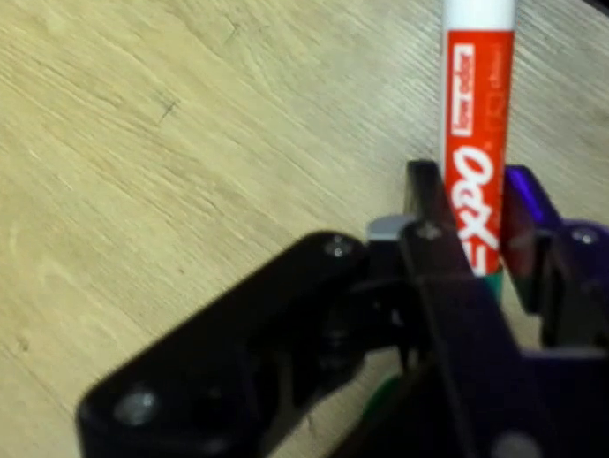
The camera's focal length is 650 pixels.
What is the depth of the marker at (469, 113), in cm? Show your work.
True size: about 1.6 cm
Edge pixels: (444, 112), (508, 116)
Size in pixels = sqrt((508 - 444)^2 + (116 - 112)^2) = 64 px
Depth = focal length * true size / size in pixels = 650 * 1.6 / 64 = 16.2 cm
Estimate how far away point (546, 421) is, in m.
0.073
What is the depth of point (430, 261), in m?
0.118
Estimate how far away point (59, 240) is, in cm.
41.7
